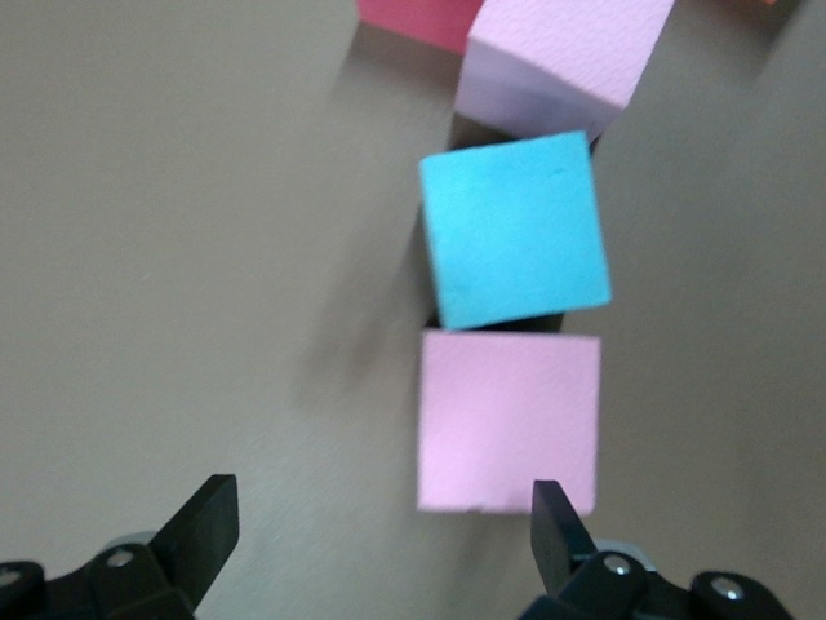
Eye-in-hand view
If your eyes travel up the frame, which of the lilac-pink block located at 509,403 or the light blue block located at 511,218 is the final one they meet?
the light blue block
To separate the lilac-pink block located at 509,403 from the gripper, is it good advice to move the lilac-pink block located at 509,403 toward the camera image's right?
yes
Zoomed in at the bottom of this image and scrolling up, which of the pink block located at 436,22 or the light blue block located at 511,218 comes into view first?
the light blue block
